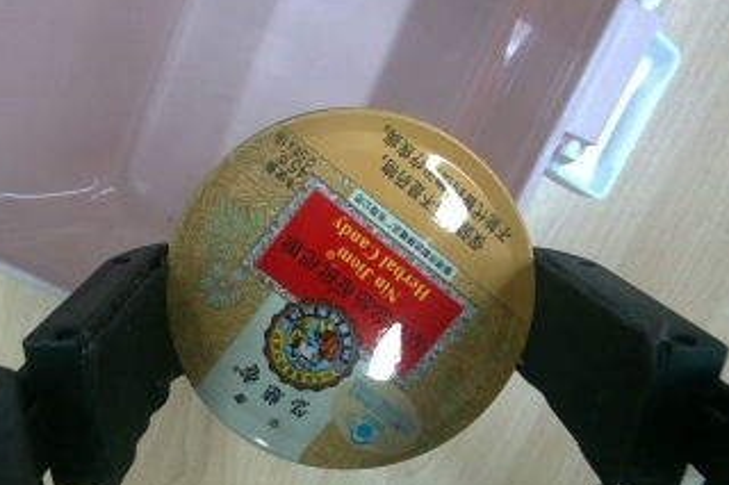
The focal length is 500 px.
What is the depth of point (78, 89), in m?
0.19
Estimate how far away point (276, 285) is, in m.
0.09
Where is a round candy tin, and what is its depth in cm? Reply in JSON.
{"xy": [351, 290], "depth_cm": 8.9}
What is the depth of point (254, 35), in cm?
23.9
